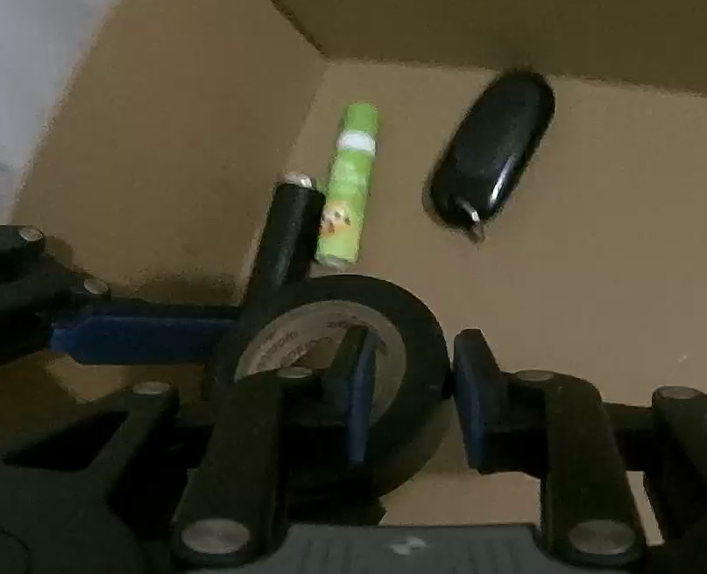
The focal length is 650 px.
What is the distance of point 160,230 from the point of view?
0.244m

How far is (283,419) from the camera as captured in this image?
3.78 inches

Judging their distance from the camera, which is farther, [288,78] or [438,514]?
[288,78]

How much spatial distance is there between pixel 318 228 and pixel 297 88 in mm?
70

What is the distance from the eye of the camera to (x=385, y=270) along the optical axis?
0.838 ft

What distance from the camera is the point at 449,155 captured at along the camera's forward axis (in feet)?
0.798

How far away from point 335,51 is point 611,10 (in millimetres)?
137

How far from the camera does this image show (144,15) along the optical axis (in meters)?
0.212

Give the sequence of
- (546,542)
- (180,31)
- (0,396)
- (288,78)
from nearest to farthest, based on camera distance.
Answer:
(546,542)
(0,396)
(180,31)
(288,78)

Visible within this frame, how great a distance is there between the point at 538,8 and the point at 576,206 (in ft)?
0.243

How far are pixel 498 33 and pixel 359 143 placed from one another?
0.071 meters

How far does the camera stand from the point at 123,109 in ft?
0.708

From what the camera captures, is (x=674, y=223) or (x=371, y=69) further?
(x=371, y=69)

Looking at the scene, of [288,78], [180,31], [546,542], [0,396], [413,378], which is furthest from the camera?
[288,78]

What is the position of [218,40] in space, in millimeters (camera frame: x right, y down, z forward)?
(-55, -96, 243)

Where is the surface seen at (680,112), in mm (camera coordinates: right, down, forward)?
(123, -63, 218)

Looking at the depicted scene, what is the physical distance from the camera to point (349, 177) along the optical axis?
0.256 m

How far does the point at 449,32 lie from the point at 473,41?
10 mm

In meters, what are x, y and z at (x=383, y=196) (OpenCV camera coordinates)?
(0.012, -0.037, 0.266)

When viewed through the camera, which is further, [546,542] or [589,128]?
[589,128]

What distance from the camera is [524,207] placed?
24.0 centimetres

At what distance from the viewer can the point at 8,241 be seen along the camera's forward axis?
175mm

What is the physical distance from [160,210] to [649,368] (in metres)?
0.185
